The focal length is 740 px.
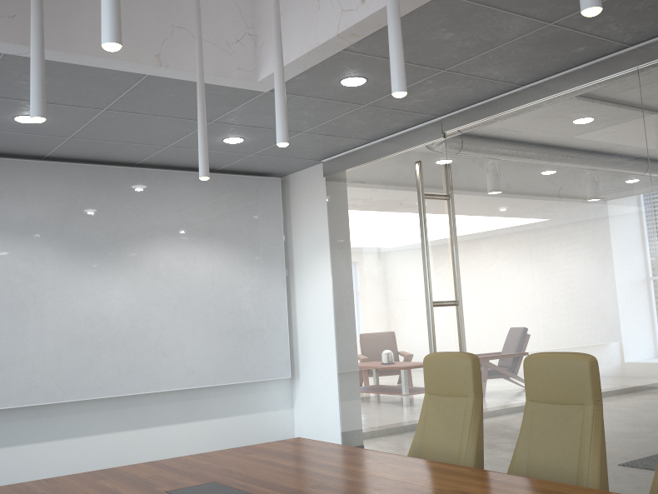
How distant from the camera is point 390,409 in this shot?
7.68m

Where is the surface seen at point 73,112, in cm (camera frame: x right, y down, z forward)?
(-215, -114, 615)

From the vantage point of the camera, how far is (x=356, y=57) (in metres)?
5.30

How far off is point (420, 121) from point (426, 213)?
90cm

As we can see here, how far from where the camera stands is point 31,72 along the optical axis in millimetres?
3361

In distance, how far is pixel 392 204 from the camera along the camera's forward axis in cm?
767

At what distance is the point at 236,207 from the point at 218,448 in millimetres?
2824

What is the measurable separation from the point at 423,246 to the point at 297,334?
108 inches

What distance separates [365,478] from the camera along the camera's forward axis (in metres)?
3.50

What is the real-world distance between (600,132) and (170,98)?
3400 millimetres

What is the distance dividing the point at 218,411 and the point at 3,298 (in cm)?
276

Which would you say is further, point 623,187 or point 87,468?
point 87,468

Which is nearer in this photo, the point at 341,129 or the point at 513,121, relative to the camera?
the point at 513,121

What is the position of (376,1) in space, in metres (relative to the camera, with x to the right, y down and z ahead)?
(0.29, -1.50, 4.48)

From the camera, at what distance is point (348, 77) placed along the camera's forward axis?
18.7 feet

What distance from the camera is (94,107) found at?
19.9 feet

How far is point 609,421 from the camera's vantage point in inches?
222

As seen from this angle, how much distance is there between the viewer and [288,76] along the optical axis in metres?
5.56

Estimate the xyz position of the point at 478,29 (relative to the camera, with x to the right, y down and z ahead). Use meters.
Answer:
(1.00, -1.45, 4.91)

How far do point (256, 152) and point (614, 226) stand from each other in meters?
3.90

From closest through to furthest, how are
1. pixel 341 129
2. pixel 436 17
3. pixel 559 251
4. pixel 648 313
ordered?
pixel 436 17, pixel 648 313, pixel 559 251, pixel 341 129

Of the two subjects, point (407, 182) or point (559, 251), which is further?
point (407, 182)

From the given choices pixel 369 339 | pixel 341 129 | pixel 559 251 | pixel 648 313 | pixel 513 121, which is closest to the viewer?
pixel 648 313
